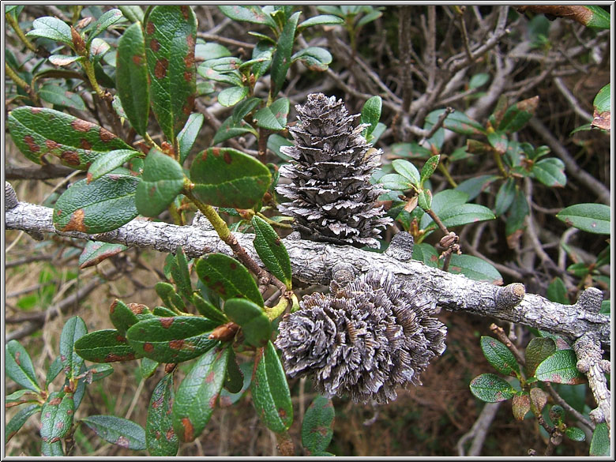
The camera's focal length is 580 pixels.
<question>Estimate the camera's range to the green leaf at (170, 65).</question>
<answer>Somewhere near 0.114 metres.</answer>
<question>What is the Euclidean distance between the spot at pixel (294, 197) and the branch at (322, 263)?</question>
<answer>~0.018 metres</answer>
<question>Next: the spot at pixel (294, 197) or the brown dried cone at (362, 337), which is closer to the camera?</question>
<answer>Looks like the brown dried cone at (362, 337).</answer>
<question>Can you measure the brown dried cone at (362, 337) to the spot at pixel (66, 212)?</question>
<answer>Close to 0.064 metres.</answer>
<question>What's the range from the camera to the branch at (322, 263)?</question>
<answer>It's roughly 0.136 metres from the lens.</answer>
